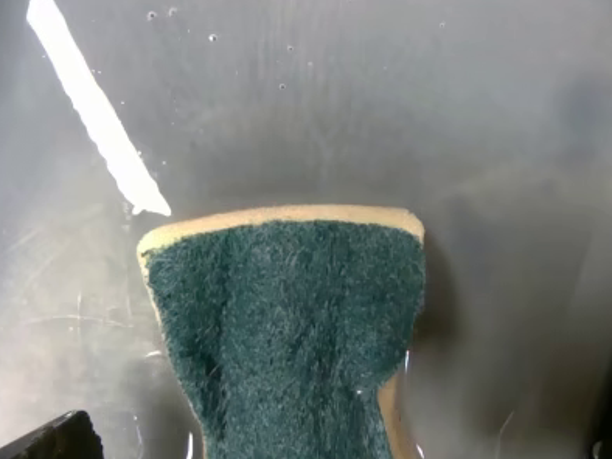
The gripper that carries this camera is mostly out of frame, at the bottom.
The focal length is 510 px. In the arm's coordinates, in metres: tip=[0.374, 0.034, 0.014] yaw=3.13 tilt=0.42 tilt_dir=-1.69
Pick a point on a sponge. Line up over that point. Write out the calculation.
Sponge: at (286, 282)
Going straight down, the gripper lands at: (346, 438)
Error right in the picture ≈ -0.011 m
Error up in the picture ≈ 0.029 m
Picture right, in the arm's axes = (cos(yaw), sin(yaw)) = (cos(3.13), sin(3.13)) = (-1.000, 0.012)
Picture up, in the arm's axes = (-sin(yaw), cos(yaw)) = (-0.012, -1.000)
Move = error right × picture right + error up × picture up = -0.011 × (-1.000, 0.012) + 0.029 × (-0.012, -1.000) = (0.011, -0.029) m
Goal = tip + move = (0.374, 0.034) + (0.011, -0.029) = (0.385, 0.005) m
Length of the move = √(0.011² + (-0.029)²) = 0.031 m
Lined up to begin with (within 0.02 m)? 0.031 ≥ 0.02, so no
